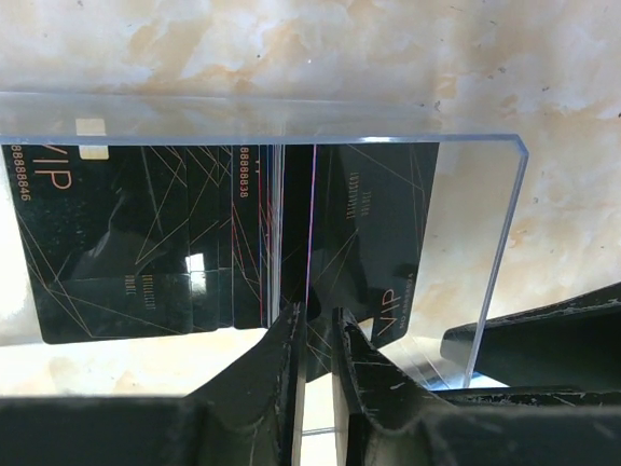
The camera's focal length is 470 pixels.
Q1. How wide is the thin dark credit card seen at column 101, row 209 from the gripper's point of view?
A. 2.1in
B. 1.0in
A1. A.

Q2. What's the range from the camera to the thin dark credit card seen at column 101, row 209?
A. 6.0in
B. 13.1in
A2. A.

